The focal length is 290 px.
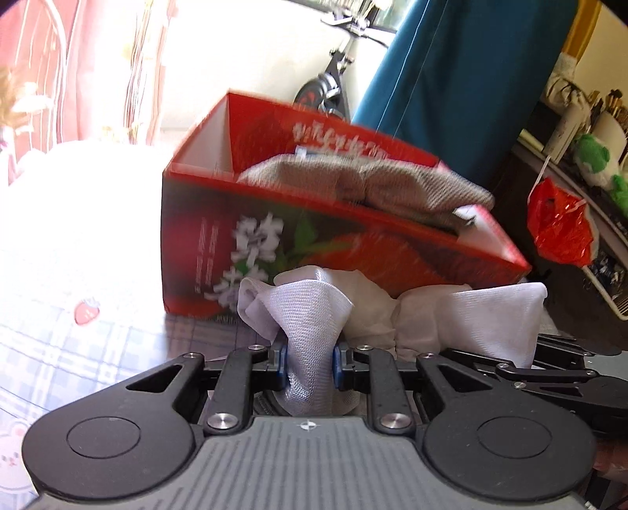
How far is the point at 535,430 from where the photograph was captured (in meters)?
0.044

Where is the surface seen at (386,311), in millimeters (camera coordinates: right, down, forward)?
(49, 30, 181)

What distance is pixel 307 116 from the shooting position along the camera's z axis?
323 mm

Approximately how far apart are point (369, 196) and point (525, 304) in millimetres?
170

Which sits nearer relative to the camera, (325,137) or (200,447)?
(200,447)

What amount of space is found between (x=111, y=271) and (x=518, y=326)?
32.5 centimetres

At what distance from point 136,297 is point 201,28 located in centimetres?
182.4

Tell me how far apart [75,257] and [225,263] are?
0.171 m

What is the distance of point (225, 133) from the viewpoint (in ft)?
0.976

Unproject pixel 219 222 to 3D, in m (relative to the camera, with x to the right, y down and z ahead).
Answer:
(-0.051, -0.024, 0.158)

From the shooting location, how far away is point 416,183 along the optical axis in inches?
10.46

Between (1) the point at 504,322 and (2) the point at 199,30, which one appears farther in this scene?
(2) the point at 199,30

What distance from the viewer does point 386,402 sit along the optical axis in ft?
0.218

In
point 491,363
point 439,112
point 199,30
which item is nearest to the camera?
point 491,363

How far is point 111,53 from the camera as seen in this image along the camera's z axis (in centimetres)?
37.1

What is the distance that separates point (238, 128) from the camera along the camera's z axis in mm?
321

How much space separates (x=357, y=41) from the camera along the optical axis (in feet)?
4.472

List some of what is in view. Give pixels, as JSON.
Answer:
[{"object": "white mesh cloth", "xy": [310, 314]}]
